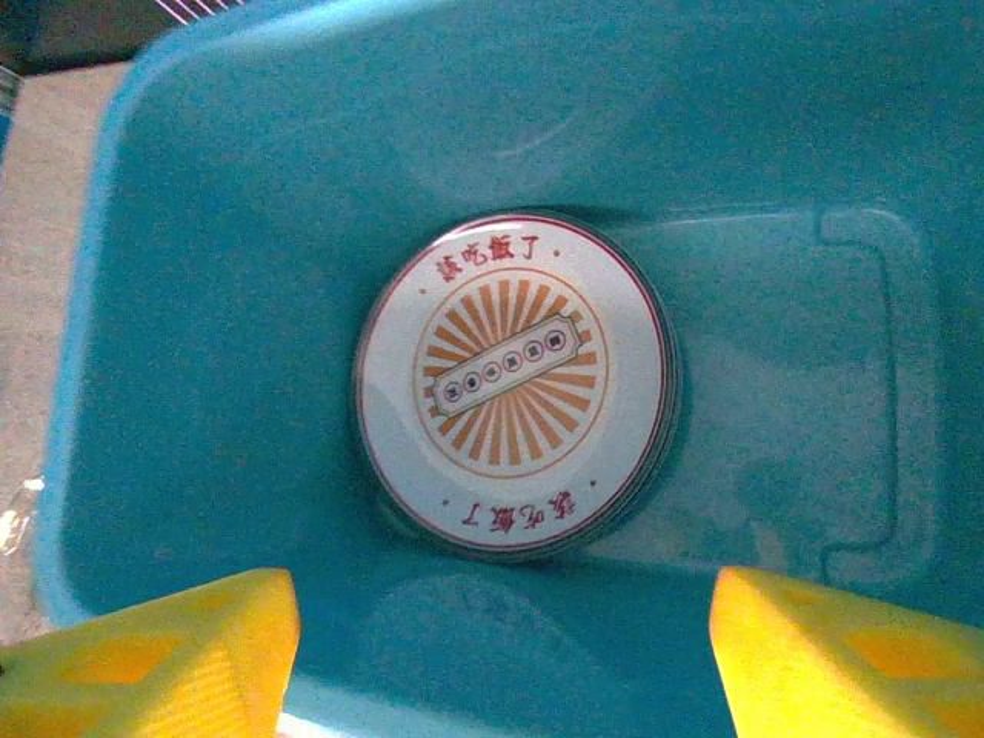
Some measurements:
how much to nudge the hand left or right for the teal plastic bin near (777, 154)
Answer: 118 mm right.
In the direction the gripper is pointing, how far off is the teal plastic bin?
Answer: 201 mm.
